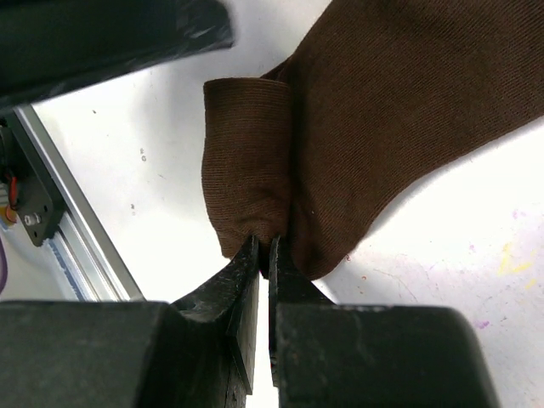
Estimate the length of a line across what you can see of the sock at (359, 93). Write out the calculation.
Physical span ~ 7.4 cm
Opposite edges: (314, 25), (416, 178)
Span in pixels = sqrt((416 - 314)**2 + (178 - 25)**2) = 184 px
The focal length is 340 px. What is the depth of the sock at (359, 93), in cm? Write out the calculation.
Distance from the camera = focal length * physical span / span in pixels = 340 * 7.4 / 184 = 13.7 cm
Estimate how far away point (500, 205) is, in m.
0.116
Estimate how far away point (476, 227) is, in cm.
12.1
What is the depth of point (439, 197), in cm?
12.7
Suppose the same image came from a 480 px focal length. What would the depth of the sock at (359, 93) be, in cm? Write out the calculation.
Distance from the camera = focal length * physical span / span in pixels = 480 * 7.4 / 184 = 19.3 cm
